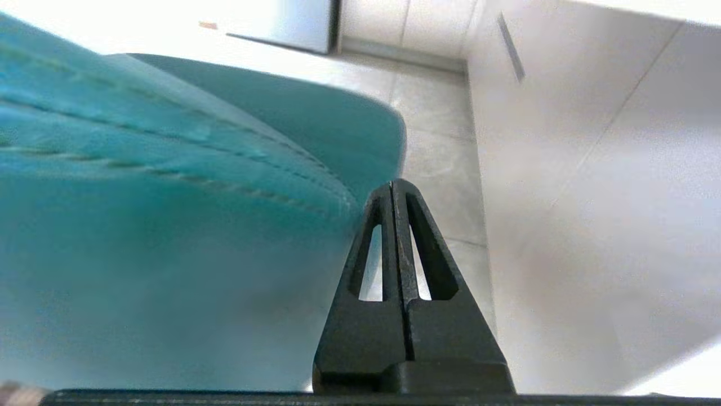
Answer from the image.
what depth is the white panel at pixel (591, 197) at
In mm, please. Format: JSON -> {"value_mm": 578}
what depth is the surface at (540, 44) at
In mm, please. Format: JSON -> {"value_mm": 948}
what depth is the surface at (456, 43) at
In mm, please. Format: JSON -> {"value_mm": 1900}
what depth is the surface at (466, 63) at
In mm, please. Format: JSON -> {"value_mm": 1954}
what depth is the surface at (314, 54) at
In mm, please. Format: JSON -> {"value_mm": 1966}
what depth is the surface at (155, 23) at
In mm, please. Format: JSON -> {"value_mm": 1992}
